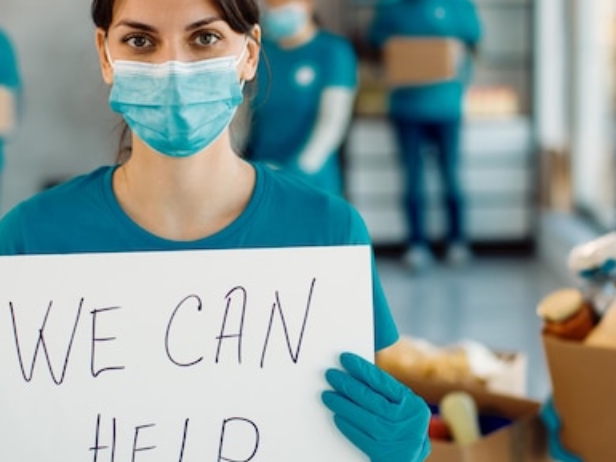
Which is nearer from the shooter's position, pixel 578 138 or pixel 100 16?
pixel 100 16

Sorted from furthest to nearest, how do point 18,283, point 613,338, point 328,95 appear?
point 328,95 → point 613,338 → point 18,283

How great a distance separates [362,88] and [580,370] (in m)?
4.92

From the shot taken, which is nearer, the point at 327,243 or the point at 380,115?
the point at 327,243

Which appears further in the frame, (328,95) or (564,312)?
(328,95)

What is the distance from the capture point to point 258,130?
13.6 feet

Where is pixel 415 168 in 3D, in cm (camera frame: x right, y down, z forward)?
(60, -35, 635)

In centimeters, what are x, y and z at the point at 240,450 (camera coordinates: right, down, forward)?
(-8, 25, 132)

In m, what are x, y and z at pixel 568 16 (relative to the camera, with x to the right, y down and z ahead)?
(1.53, -1.26, 6.73)

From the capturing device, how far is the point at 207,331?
4.32 ft

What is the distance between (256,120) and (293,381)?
9.42 ft

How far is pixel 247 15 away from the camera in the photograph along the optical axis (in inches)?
55.7

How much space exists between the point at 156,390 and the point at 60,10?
5963 millimetres

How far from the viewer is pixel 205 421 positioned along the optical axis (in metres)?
1.32

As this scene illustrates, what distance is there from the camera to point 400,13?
6109 mm

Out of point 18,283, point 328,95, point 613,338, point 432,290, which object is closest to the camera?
point 18,283

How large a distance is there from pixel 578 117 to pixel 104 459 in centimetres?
558

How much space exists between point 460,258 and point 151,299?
211 inches

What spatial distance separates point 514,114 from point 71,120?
272 centimetres

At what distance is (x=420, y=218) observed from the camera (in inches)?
254

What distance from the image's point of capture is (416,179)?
20.9ft

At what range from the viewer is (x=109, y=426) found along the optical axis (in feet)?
4.32

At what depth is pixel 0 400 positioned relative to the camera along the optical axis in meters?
1.30
